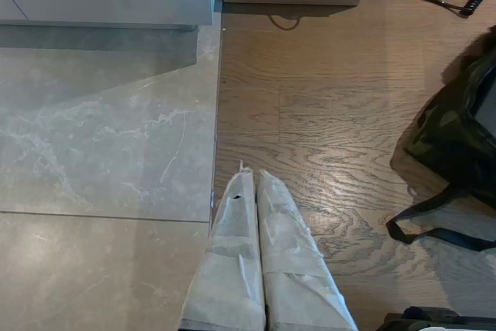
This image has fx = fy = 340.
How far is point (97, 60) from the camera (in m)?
0.71
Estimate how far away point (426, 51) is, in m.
0.71
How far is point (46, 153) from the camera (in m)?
0.67
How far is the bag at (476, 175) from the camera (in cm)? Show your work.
Physical size ~ 33.8 cm
Edge pixels: (476, 59), (476, 250)
Size in pixels = 250 - 59 = 191 px
Depth = focal length * physical size / size in pixels = 340 * 33.8 / 191 = 60.2 cm
